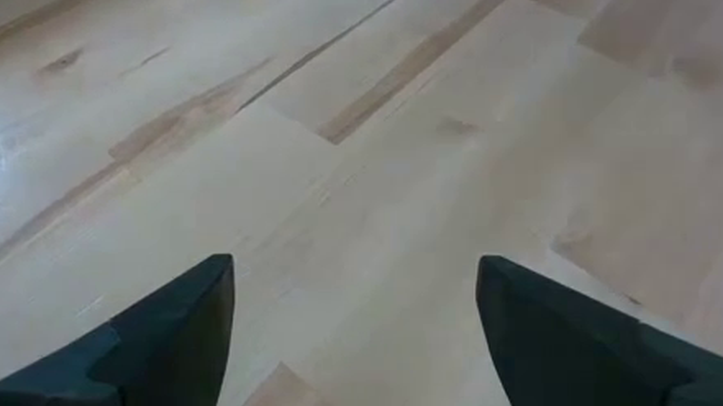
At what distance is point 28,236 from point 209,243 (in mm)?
64

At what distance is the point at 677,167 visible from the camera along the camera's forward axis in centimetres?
22.8

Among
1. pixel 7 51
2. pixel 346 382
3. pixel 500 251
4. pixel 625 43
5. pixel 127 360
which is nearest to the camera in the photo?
pixel 127 360

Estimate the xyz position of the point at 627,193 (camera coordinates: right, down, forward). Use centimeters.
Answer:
(10.3, -0.4, 21.7)

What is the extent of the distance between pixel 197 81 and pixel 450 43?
0.124 metres

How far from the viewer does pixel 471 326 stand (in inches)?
6.94

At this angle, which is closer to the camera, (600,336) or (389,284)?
(600,336)

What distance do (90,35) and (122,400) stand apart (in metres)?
0.239

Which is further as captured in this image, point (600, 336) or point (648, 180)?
point (648, 180)

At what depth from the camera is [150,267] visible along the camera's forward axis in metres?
0.175

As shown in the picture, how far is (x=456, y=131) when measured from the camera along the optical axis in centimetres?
22.8

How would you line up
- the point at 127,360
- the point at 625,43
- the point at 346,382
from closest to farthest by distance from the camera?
the point at 127,360, the point at 346,382, the point at 625,43

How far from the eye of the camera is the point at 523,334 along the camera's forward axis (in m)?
0.090

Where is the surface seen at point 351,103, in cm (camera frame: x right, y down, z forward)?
(-0.5, -4.4, 23.3)

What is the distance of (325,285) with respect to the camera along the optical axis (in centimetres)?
17.9

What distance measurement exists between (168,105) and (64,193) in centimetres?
5.8

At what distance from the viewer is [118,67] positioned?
232 millimetres

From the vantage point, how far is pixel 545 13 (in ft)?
0.944

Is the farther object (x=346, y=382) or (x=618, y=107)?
(x=618, y=107)

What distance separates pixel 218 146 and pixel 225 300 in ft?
0.418

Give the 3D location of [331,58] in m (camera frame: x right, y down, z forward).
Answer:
(-0.014, -0.069, 0.250)

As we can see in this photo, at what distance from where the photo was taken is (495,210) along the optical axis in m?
0.205

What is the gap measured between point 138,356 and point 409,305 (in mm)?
124
